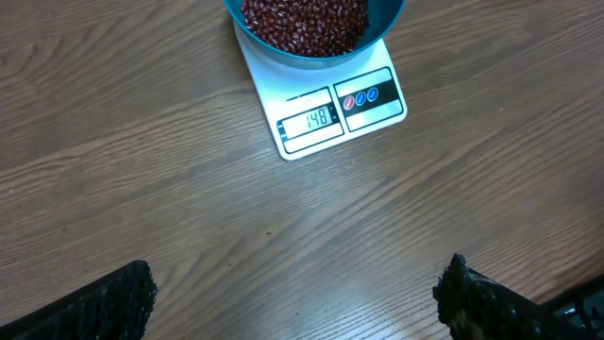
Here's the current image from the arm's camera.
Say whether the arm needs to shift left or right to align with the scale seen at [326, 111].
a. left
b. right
b. right
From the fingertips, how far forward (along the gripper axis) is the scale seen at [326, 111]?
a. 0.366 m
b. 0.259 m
b. 0.259 m
